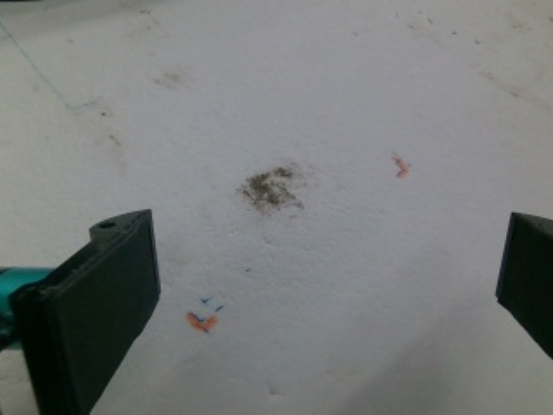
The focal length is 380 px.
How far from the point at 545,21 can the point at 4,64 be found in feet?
1.017

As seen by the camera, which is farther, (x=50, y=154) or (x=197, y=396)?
(x=50, y=154)

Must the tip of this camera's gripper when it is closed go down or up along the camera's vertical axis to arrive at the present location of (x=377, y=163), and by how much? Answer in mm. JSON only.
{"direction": "up", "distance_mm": 26}

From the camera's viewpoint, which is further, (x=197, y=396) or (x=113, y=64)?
(x=113, y=64)

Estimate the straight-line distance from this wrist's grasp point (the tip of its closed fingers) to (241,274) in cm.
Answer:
3.1

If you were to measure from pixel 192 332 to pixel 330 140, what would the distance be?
0.309 feet

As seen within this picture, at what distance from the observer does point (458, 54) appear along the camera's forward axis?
0.206 meters

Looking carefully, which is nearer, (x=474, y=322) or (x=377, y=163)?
(x=474, y=322)

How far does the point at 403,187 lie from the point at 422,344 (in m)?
0.062

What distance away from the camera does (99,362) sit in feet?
0.224

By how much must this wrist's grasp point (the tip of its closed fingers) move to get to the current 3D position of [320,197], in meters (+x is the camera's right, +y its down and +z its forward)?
(0.003, -0.011, 0.030)

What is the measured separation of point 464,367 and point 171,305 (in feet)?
0.301

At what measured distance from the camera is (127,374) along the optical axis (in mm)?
104

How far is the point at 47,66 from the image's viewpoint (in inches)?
6.61

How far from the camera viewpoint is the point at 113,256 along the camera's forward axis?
0.074 m

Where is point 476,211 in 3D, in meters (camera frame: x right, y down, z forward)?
(0.080, 0.002, 0.146)

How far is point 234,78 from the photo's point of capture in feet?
0.576

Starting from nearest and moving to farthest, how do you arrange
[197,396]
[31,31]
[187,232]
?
[197,396] → [187,232] → [31,31]

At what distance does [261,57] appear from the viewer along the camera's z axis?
18.6 centimetres

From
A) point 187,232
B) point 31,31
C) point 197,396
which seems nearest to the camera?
point 197,396

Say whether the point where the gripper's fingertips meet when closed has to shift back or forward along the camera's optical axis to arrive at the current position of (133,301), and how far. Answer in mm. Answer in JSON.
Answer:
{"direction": "back", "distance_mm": 31}

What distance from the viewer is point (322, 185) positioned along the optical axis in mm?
146

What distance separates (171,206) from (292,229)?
4.4cm

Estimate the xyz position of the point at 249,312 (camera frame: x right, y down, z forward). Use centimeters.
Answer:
(-0.8, 3.2, 11.7)

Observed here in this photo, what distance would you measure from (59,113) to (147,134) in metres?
0.037

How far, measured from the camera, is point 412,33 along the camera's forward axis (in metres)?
0.213

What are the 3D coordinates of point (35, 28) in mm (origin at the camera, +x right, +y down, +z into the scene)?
(-114, -85, 181)
